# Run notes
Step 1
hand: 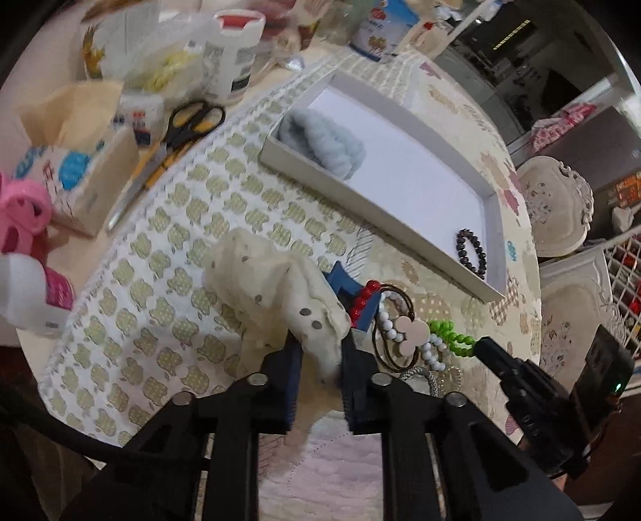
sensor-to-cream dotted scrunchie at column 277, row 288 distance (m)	0.12
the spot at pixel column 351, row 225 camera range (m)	0.23
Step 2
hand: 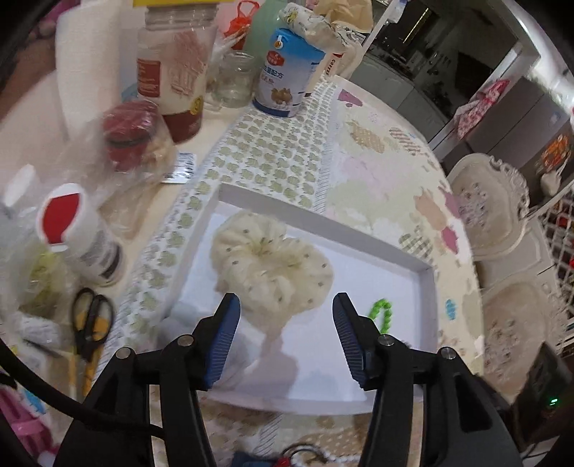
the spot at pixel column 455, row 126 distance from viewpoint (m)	1.33
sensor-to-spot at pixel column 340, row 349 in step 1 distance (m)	0.10
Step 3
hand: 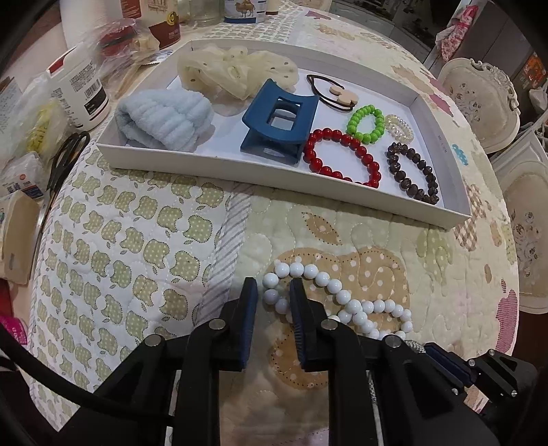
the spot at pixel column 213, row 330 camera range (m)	0.07
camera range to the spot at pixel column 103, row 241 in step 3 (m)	0.12
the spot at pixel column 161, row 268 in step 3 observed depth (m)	0.12
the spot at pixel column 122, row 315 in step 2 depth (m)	0.16
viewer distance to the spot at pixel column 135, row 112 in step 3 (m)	0.11
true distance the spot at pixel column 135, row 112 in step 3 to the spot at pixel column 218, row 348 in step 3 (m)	0.16
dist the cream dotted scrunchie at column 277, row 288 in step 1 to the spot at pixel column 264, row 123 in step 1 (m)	0.20
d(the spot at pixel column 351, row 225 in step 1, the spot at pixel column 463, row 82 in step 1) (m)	3.46
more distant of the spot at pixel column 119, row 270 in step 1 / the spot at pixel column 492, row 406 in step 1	spot at pixel column 492, row 406 in step 1
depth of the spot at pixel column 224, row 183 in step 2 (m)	0.23
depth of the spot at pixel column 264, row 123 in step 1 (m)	0.22
